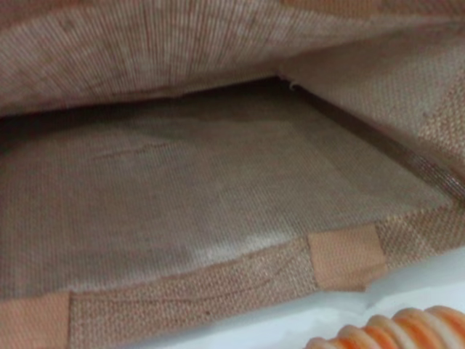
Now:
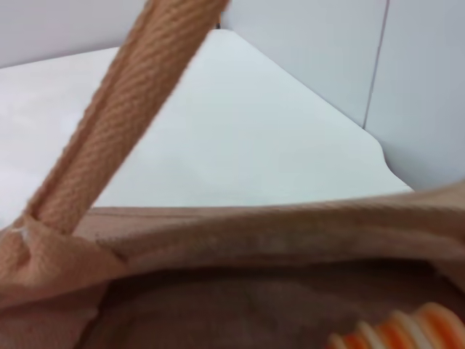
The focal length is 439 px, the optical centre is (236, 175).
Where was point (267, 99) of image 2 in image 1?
out of view
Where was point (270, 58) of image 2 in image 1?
out of view
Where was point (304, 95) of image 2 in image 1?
out of view
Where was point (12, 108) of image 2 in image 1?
out of view
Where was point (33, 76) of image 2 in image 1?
out of view
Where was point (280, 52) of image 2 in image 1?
out of view
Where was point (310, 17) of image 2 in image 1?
out of view
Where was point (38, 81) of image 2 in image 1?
out of view
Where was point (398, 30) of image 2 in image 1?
out of view
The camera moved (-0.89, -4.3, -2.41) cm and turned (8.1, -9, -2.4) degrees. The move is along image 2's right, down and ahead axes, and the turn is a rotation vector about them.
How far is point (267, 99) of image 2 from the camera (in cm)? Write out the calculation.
In image 1: out of view, so can't triangulate
Depth by eye ≈ 54.0 cm
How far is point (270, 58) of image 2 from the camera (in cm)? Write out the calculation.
In image 1: out of view, so can't triangulate
Depth by eye ≈ 64.1 cm
